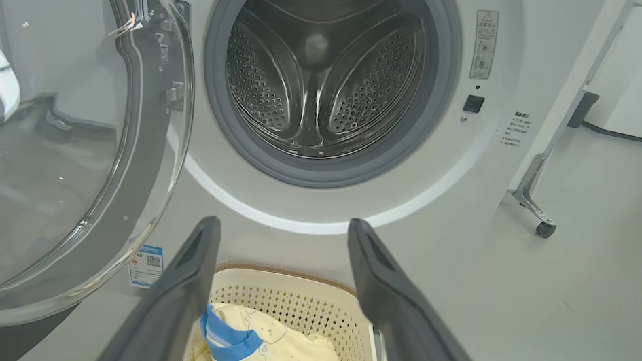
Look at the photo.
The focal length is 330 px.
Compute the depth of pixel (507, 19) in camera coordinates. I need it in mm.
402mm
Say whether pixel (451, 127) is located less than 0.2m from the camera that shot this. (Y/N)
N
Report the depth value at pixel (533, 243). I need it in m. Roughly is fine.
1.11m
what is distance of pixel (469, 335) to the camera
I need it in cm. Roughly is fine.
71cm
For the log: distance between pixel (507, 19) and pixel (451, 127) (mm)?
139mm
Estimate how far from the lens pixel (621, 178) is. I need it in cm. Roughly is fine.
191cm
